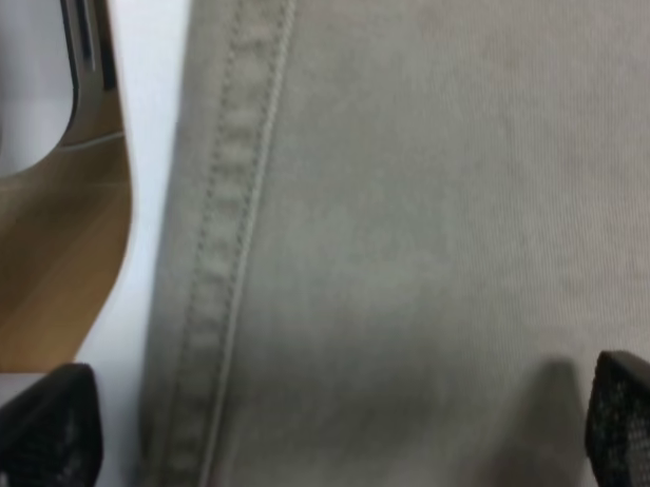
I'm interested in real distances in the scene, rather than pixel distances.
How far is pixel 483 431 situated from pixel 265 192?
2.66 inches

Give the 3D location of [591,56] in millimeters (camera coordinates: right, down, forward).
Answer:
(48, -34, 116)

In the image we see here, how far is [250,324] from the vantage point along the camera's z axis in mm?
116

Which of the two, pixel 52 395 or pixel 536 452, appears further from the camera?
pixel 536 452

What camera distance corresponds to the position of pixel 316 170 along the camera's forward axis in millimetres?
111

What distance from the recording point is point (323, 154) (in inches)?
4.37

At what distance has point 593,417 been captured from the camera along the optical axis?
0.119m

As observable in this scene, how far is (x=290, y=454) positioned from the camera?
124mm

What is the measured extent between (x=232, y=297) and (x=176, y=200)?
20mm

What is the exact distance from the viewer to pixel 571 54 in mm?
115

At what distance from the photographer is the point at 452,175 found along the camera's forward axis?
117 millimetres

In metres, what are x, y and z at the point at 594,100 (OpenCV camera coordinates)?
(0.049, -0.026, 0.118)

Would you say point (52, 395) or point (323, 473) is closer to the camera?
point (52, 395)

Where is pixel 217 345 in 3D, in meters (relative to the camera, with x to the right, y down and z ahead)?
(-0.019, 0.018, 0.114)

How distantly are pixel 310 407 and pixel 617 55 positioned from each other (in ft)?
0.283

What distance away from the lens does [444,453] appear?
5.17 inches

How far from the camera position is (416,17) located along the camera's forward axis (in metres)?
0.109

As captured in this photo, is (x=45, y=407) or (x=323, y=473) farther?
(x=323, y=473)

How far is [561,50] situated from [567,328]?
0.054 metres

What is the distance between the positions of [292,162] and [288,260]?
0.058 feet

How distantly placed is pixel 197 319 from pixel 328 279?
25 millimetres
